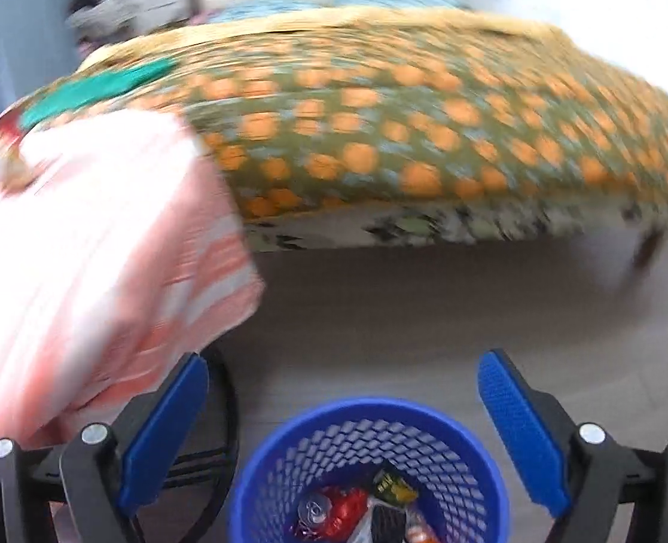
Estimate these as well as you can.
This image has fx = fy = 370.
measured depth of the pink striped cloth at (60, 284) - 19cm
the can at (311, 511) → the orange-flowered cover at (400, 129) length - 55cm
viewer distance to the surface at (500, 105) - 49cm
depth of the orange-flowered cover at (400, 129) - 48cm
